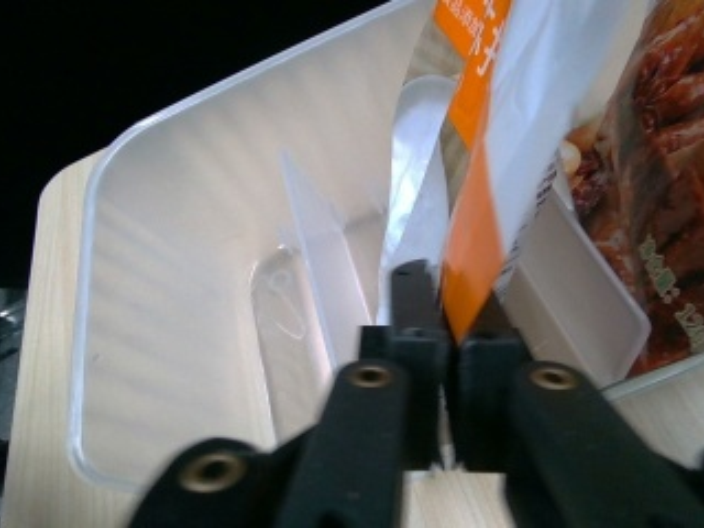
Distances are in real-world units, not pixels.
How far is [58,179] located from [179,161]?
21.6 centimetres

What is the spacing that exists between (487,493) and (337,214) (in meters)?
0.143

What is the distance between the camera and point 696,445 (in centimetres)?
15.3

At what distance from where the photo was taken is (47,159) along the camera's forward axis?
0.909 metres

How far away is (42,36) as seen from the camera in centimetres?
74.5

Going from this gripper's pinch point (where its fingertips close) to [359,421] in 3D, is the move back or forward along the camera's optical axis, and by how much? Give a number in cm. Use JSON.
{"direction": "back", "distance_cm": 5.1}

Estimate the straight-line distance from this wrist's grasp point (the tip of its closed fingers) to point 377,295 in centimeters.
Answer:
11.2

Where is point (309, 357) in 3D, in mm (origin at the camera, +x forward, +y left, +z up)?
(220, 19, -43)

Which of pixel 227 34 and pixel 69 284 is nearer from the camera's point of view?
pixel 69 284

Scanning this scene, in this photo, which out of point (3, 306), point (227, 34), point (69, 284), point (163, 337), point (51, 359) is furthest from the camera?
point (3, 306)

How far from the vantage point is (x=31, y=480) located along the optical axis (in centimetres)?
23.8

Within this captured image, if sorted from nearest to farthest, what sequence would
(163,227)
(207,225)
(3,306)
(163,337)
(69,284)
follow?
(163,337) < (163,227) < (207,225) < (69,284) < (3,306)

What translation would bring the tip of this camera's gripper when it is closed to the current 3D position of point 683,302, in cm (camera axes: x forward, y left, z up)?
(1.6, -7.6, -0.4)

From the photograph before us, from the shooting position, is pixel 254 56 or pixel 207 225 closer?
pixel 207 225

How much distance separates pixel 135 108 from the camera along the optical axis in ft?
2.845

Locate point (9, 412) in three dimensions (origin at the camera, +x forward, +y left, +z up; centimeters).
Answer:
(111.9, 76.0, -33.2)

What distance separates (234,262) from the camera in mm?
241

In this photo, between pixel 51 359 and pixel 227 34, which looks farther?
pixel 227 34

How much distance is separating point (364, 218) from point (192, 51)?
70.6 cm

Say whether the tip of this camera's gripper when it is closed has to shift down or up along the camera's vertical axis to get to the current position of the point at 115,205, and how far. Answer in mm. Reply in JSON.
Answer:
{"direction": "up", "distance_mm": 28}

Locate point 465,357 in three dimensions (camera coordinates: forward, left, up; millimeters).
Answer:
(75, -18, -15)

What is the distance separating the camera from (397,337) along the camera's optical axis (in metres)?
0.078

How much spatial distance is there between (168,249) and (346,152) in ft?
0.282

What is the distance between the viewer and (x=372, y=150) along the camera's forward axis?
0.719 ft

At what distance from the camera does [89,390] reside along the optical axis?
13.6 centimetres

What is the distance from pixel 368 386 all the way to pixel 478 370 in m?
0.019

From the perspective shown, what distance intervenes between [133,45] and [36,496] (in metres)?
0.741
